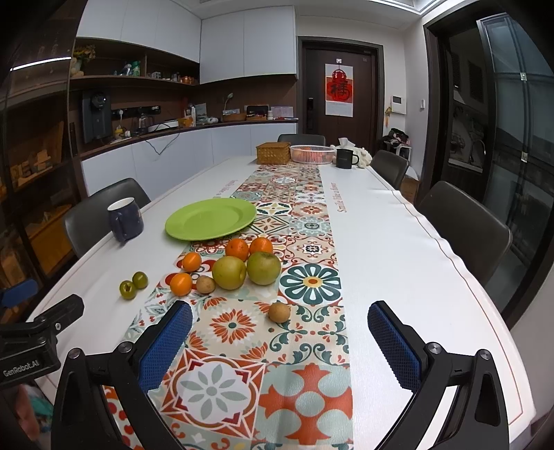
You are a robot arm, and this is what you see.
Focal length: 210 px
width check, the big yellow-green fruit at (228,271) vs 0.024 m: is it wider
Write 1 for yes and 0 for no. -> 1
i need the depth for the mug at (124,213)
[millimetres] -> 398
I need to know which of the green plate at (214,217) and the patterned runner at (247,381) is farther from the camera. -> green plate
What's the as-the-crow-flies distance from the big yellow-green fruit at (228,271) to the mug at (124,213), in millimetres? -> 331
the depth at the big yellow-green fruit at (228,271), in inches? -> 11.0
